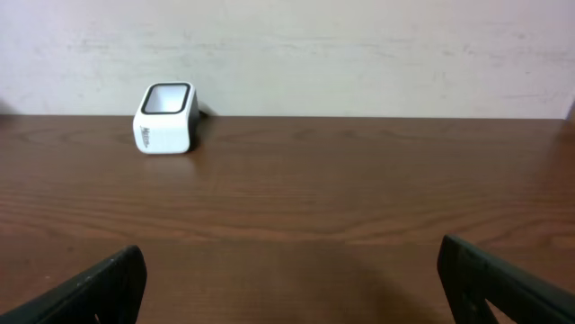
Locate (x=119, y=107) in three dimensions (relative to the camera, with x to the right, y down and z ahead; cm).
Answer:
(-35.4, -11.3, 61.8)

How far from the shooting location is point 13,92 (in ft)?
1.999

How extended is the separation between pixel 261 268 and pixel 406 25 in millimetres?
484

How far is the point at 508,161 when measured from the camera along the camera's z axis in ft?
1.503

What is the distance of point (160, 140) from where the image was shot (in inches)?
18.28

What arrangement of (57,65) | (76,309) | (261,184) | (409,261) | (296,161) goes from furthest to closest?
(57,65) > (296,161) > (261,184) > (409,261) > (76,309)

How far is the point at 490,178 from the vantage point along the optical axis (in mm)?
416

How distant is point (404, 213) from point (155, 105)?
41.5 cm

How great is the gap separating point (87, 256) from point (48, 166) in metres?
0.240

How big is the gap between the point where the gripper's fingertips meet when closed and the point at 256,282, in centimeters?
19.8

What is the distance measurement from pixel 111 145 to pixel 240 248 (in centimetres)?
34.7

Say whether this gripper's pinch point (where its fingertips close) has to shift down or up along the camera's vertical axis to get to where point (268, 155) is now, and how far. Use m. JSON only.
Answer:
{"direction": "up", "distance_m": 0.044}

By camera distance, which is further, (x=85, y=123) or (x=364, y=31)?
(x=85, y=123)

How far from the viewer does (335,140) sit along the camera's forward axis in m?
0.521

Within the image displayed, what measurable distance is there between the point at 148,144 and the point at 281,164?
0.712 ft

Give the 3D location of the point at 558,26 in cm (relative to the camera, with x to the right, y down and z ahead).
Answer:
(48.6, -23.8, 51.5)

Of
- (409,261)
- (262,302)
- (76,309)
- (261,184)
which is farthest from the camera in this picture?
(261,184)

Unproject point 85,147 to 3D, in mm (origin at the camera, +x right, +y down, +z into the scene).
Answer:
(-348, -24, 506)

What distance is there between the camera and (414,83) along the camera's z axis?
0.572 m

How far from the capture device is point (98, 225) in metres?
0.340

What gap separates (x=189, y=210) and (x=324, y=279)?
0.611 feet

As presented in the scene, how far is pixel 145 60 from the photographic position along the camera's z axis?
22.27 inches

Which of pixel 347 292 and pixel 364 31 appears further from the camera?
pixel 364 31

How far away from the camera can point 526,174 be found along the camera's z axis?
42.8 centimetres

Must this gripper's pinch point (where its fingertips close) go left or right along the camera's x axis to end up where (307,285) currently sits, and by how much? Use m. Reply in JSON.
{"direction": "right", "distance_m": 0.021}

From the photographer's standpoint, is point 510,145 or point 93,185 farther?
point 510,145

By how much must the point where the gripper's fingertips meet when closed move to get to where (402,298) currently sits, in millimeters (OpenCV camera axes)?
(105, 88, 163)
